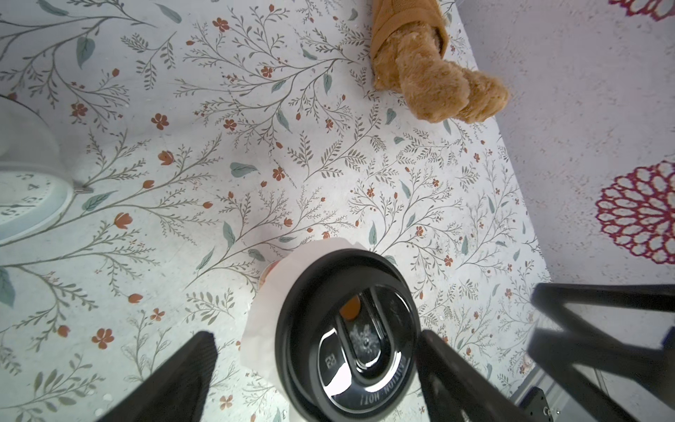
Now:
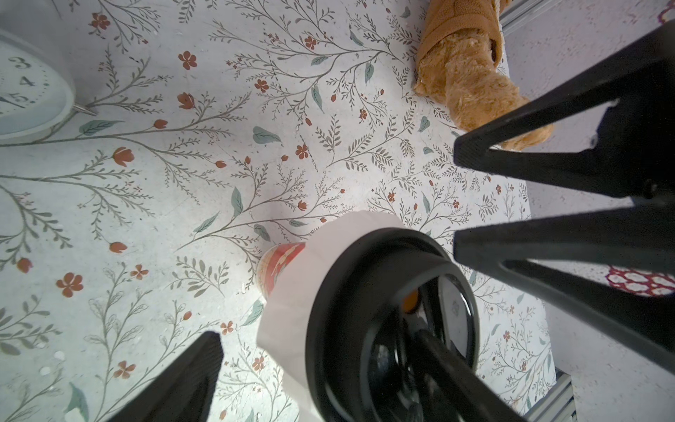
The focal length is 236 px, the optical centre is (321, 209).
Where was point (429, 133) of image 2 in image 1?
[397, 123]
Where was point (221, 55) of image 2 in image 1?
[188, 107]
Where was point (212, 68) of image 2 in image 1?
[183, 122]
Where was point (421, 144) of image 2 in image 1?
[391, 135]
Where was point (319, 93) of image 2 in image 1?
[284, 115]
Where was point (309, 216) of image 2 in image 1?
[296, 229]
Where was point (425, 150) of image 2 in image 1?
[396, 140]
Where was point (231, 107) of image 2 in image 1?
[207, 151]
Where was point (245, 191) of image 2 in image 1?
[234, 222]
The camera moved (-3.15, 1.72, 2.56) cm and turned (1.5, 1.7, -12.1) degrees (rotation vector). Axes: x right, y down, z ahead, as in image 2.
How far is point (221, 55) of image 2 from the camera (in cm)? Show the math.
In image 1: (188, 107)
Lens distortion: small, but non-square pixels can throw off triangulation
Estimated depth ~ 24.3 cm
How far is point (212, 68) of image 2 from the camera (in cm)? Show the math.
In image 1: (183, 122)
Lens distortion: small, but non-square pixels can throw off triangulation
Estimated depth ~ 23.9 cm
